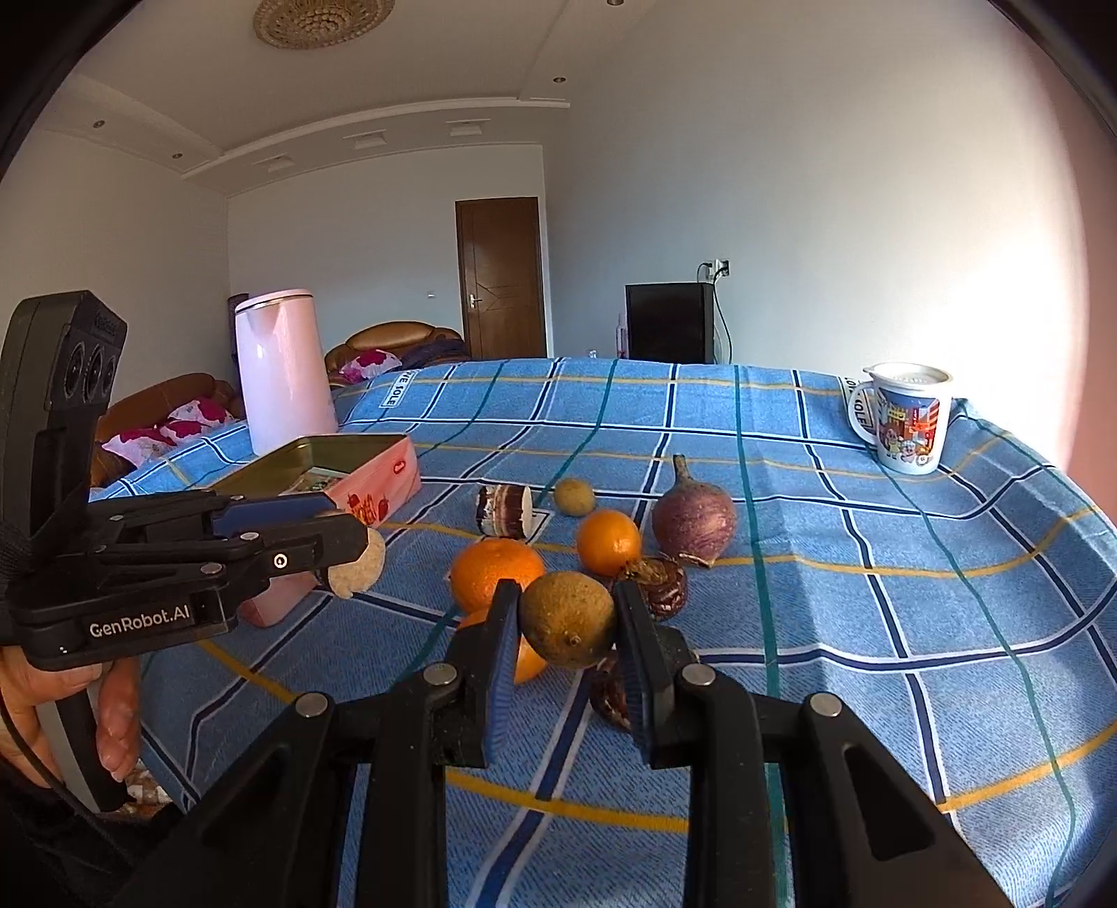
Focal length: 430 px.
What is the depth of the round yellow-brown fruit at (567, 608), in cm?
11.1
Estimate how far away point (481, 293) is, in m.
4.140
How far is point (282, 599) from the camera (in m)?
0.202
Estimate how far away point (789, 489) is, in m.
0.303
